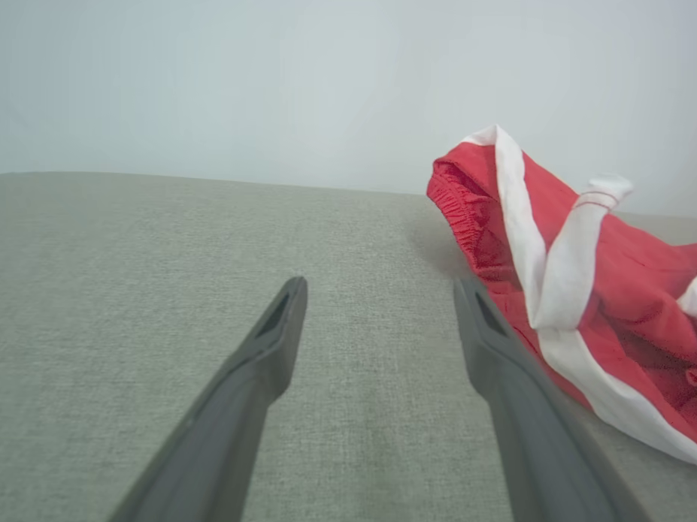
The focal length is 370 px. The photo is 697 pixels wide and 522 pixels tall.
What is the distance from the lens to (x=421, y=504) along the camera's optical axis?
0.141 meters

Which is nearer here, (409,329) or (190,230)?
(409,329)

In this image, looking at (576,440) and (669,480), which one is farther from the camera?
(669,480)

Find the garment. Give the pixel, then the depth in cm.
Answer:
[632, 321], 17.0 cm

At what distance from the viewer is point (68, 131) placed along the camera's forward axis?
18.73 inches

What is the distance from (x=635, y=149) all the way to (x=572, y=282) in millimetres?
554

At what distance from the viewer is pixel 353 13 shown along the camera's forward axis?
436mm

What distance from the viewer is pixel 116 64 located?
1.460 ft

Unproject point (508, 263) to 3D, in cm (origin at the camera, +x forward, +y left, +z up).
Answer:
(22.8, -10.4, -0.1)

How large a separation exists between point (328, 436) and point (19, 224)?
29.2cm

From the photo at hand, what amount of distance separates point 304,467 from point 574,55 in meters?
0.583

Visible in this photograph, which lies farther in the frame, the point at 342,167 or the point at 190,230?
the point at 342,167

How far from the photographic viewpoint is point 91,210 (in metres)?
0.306

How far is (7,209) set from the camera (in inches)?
12.19

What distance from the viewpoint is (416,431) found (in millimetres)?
164

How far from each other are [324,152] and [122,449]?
437 millimetres

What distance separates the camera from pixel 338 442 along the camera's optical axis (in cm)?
15.8

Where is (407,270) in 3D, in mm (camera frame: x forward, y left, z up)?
(261, -43, -7)
